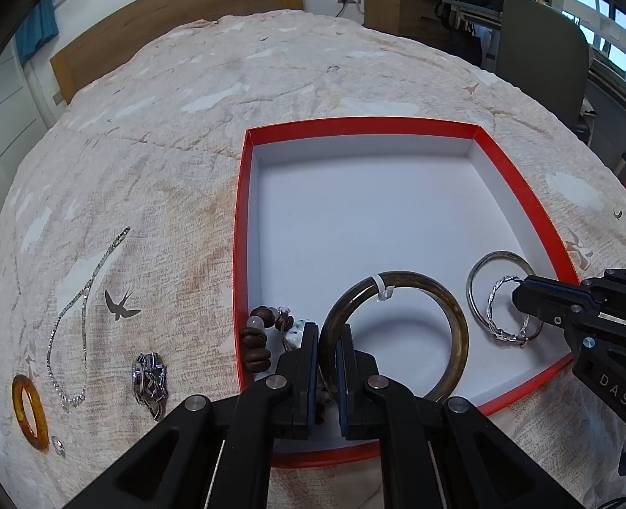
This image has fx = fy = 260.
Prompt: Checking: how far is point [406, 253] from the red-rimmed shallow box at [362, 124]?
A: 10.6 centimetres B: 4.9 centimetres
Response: A

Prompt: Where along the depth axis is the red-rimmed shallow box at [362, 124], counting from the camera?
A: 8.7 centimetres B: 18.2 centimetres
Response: B

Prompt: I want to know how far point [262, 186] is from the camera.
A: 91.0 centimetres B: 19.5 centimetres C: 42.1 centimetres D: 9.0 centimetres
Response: B

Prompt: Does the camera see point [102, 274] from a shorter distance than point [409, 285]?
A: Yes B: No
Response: B

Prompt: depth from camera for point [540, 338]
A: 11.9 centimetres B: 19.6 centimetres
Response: A

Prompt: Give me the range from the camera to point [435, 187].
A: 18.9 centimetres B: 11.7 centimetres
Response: A

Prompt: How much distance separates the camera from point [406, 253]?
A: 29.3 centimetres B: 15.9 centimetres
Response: B

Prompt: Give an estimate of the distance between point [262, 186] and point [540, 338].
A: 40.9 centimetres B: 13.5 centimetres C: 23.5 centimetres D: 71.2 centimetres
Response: C

